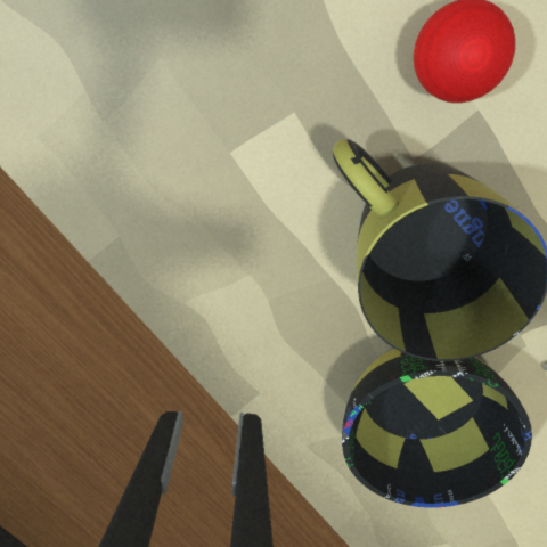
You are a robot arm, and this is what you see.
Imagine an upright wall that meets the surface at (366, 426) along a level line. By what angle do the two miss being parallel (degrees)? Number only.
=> 25
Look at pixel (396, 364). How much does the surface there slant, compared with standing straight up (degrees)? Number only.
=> 10
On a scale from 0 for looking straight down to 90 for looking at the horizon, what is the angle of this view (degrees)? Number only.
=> 27
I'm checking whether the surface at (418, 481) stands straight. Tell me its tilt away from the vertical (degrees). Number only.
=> 10
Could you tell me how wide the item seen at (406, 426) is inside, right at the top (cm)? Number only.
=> 9
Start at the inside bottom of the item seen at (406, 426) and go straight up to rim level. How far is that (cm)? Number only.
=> 4
